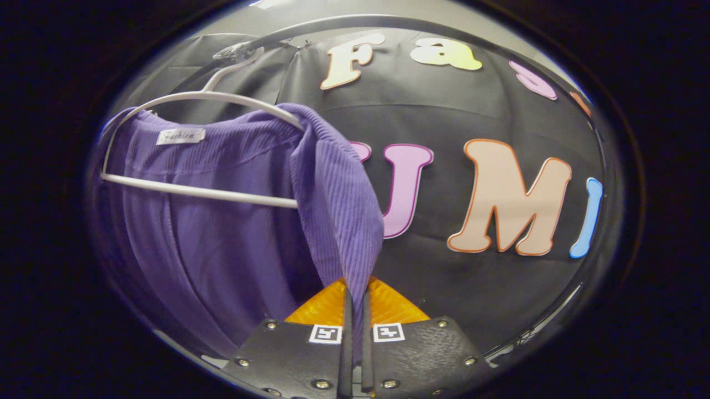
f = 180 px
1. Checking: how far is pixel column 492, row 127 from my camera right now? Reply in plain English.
The distance from the camera to pixel column 492, row 127 is 30.1 cm.
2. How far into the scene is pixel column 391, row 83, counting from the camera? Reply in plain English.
From the lens, pixel column 391, row 83 is about 42.2 cm away.
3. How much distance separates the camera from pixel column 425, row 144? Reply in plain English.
From the lens, pixel column 425, row 144 is about 38.7 cm away.
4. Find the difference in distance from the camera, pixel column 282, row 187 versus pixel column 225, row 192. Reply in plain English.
In this image, pixel column 282, row 187 is behind pixel column 225, row 192 by roughly 3.5 cm.
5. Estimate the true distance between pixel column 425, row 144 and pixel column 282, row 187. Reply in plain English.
The Euclidean distance from pixel column 425, row 144 to pixel column 282, row 187 measures 36.4 cm.
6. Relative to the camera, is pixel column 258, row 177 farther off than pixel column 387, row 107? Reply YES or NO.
NO
